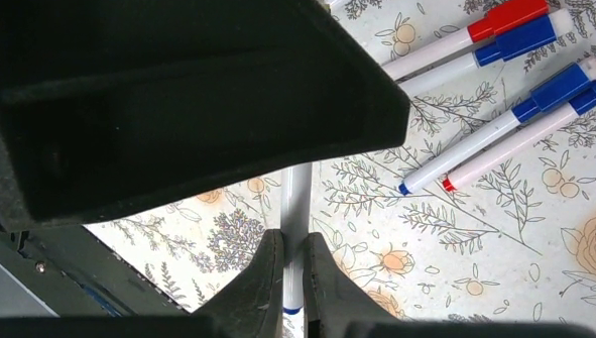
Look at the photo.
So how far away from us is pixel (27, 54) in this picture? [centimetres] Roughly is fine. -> about 7 centimetres
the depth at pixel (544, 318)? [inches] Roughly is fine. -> about 9 inches
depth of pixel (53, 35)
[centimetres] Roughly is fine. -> about 7 centimetres
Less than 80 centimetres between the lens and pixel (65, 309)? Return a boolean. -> true
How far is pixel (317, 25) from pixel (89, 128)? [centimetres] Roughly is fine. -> about 5 centimetres
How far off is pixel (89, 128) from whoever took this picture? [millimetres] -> about 81 millimetres
